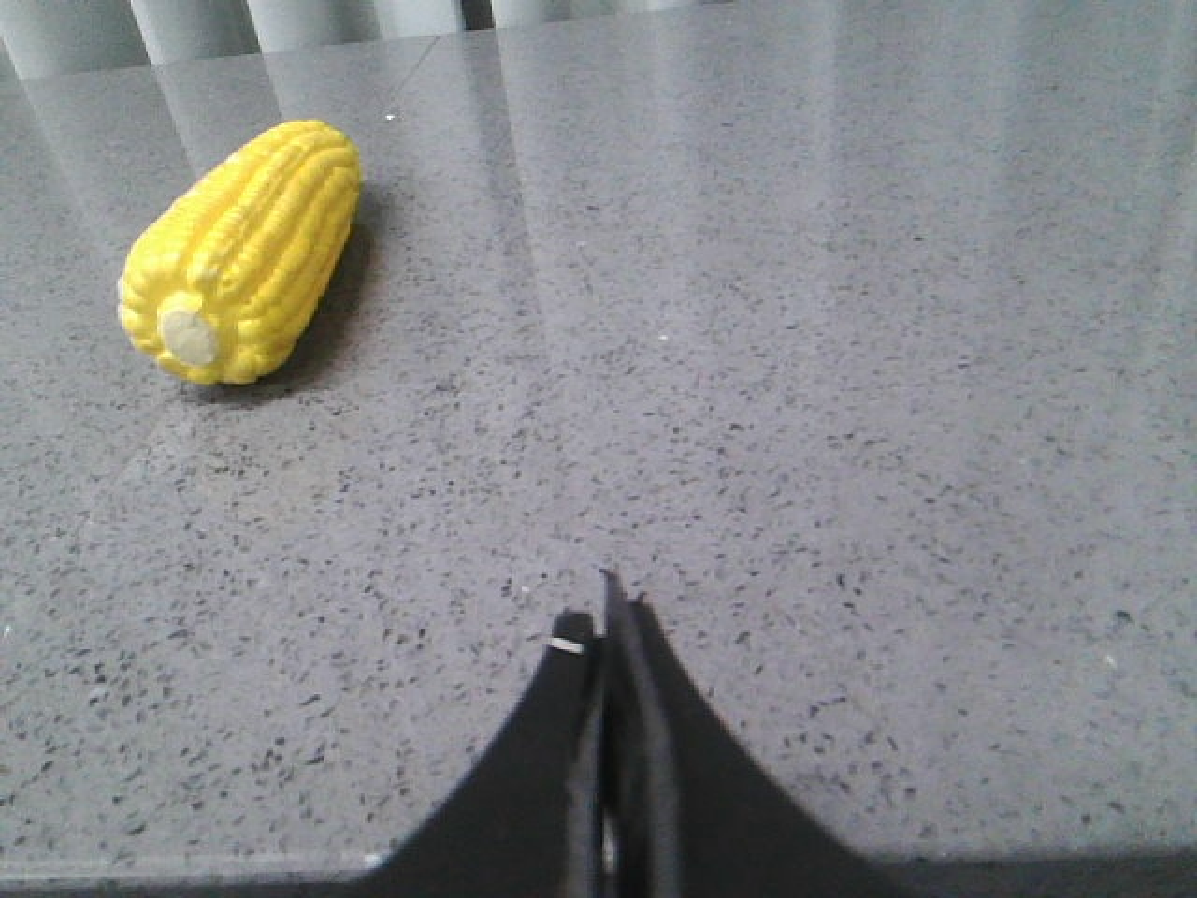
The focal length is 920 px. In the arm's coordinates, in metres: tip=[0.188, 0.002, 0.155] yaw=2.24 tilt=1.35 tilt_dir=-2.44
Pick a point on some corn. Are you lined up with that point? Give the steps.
Corn: at (227, 275)
Where the gripper would land if lowered straight down: (658, 889)
Gap right in the image ≈ -0.105 m
Gap up in the image ≈ 0.154 m
Image right, in the arm's axes = (cos(yaw), sin(yaw)) = (cos(2.24), sin(2.24)) = (-0.620, 0.784)
Image up, in the arm's axes = (-sin(yaw), cos(yaw)) = (-0.784, -0.620)
Move = gap right × image right + gap up × image up = -0.105 × (-0.620, 0.784) + 0.154 × (-0.784, -0.620) = (-0.056, -0.178) m
Target = tip + move = (0.188, 0.002) + (-0.056, -0.178) = (0.132, -0.176) m
Length of the move = √((-0.056)² + (-0.178)²) = 0.187 m
Lined up (within 0.02 m)? 0.187 ≥ 0.02, so no
